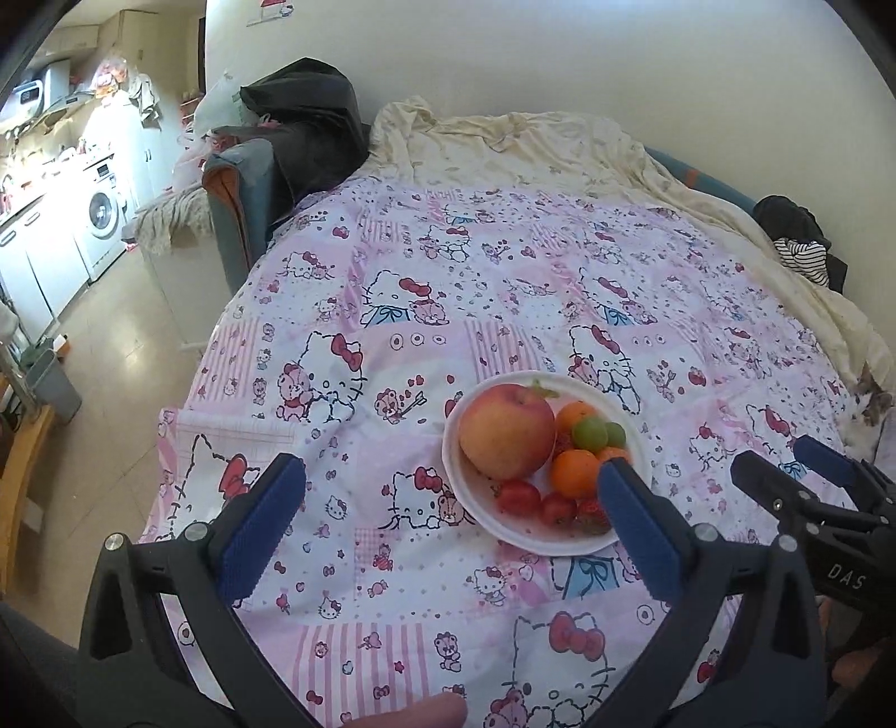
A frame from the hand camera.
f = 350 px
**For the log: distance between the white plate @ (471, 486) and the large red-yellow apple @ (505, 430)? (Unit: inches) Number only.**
2.3

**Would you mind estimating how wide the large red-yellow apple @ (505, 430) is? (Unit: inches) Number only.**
3.1

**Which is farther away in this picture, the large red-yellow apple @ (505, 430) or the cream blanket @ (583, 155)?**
cream blanket

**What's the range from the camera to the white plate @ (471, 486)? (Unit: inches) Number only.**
10.5

